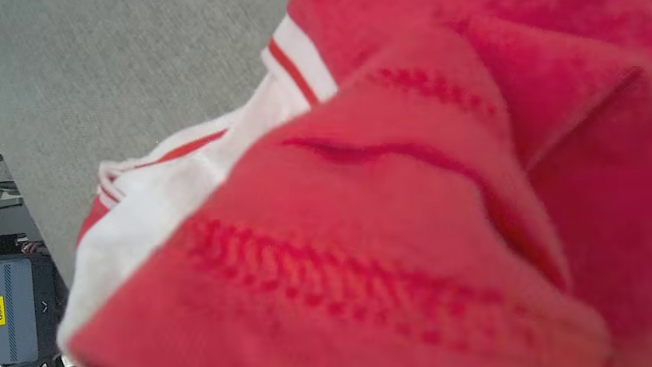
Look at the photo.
distance camera the spot at column 20, row 228 about 404 mm
How far is the spot at column 186, row 64 to the blue box at column 9, row 309? about 443 mm
I'd like to know the distance between the spot at column 142, row 63 and the spot at column 142, row 9. about 19 mm
Please tell me the depth of the spot at column 196, row 124 as seen from the camera. about 127 mm
Is the blue box at column 9, row 309 further back in the scene than the spot at column 142, row 9? yes
Say how far the spot at column 143, row 41 is from the spot at column 196, row 124. about 37 mm
Give me the depth of the spot at column 143, row 41. about 133 mm
please estimate depth for the spot at column 186, row 64 about 127 mm
